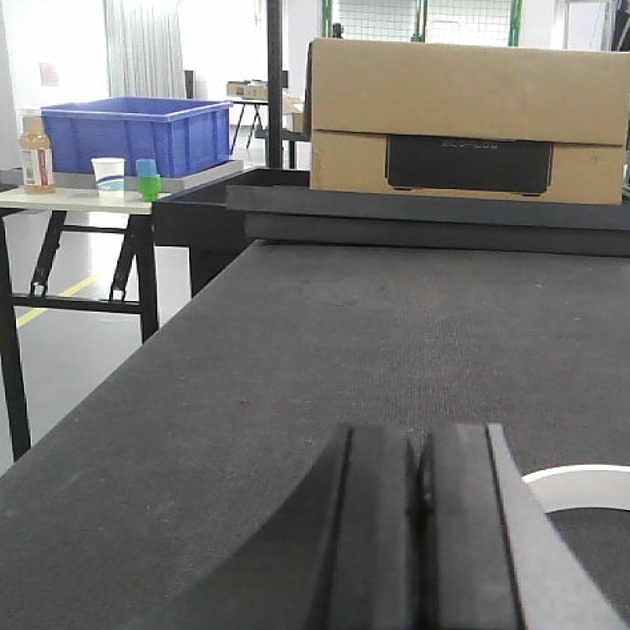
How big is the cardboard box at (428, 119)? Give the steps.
Real span ≈ 45.8 cm
Edge pixels: (309, 113), (628, 129)
Span in pixels = √((628 − 309)² + (129 − 113)²) = 319 px
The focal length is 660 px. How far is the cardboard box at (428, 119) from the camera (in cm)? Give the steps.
Depth = focal length × real span / span in pixels = 660 × 45.8 / 319 = 94.8 cm
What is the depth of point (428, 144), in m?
0.938
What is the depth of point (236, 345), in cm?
59.9
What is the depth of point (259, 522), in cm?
36.3
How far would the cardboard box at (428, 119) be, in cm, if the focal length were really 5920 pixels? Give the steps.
Depth = focal length × real span / span in pixels = 5920 × 45.8 / 319 = 850.0 cm
